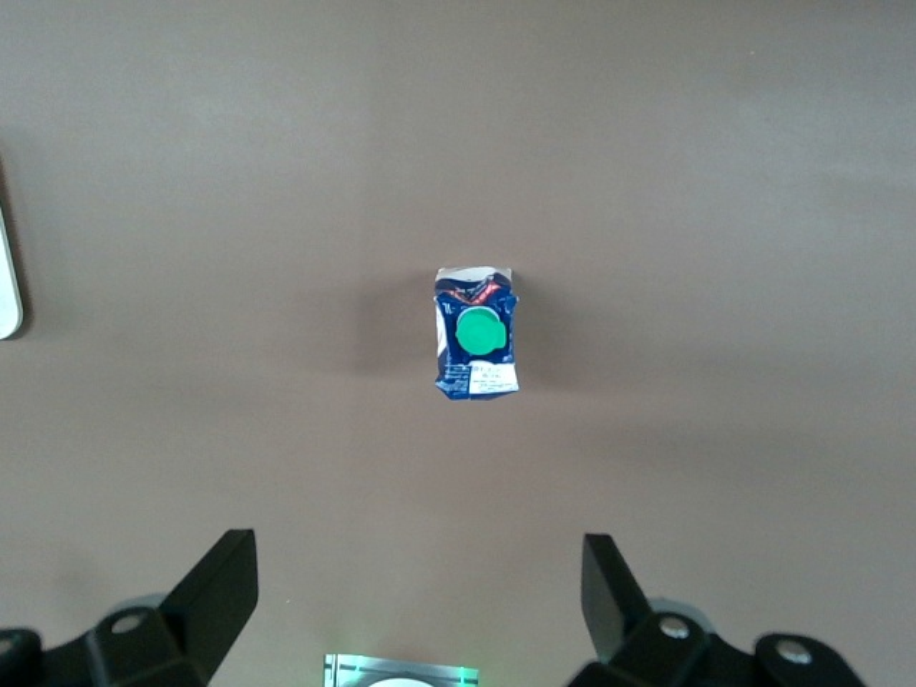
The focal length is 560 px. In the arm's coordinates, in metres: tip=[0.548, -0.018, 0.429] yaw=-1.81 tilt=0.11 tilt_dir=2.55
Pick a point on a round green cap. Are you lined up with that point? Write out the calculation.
Round green cap: at (481, 332)
Going straight down, the gripper lands at: (455, 357)
Offset right in the picture ≈ 0.019 m
Offset up in the picture ≈ 0.019 m
Picture right, in the arm's axes = (cos(yaw), sin(yaw)) = (cos(-1.81), sin(-1.81)) = (-0.237, -0.972)
Picture up, in the arm's axes = (-sin(yaw), cos(yaw)) = (0.972, -0.237)
Move = offset right × picture right + offset up × picture up = 0.019 × (-0.237, -0.972) + 0.019 × (0.972, -0.237) = (0.014, -0.023) m
New position = tip + move = (0.548, -0.018) + (0.014, -0.023) = (0.562, -0.041) m
Length of the move = √(0.014² + (-0.023)²) = 0.027 m
Lined up (within 0.02 m)? 0.027 ≥ 0.02, so no
